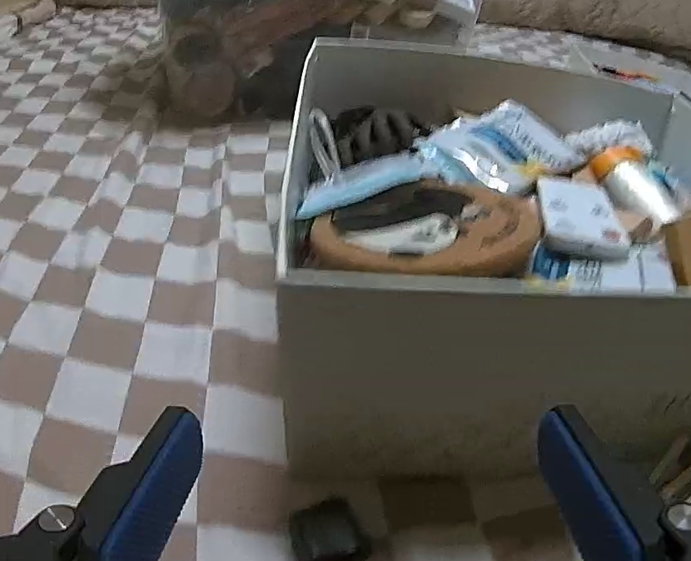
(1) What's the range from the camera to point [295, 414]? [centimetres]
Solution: About 17.9 cm.
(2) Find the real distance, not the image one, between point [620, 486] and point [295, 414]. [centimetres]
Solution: About 12.2 cm.
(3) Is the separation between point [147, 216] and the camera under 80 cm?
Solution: Yes.
